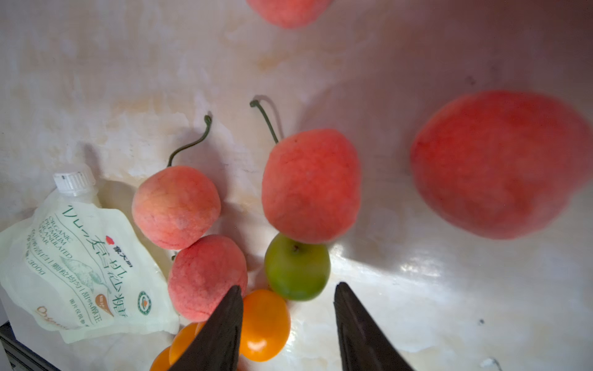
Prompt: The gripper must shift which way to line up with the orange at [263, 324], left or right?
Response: Should be left.

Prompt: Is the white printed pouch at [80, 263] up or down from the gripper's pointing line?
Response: It's down.

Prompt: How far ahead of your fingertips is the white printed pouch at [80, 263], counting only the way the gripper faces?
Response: It's 80 mm.

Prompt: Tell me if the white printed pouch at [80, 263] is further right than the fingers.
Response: No.

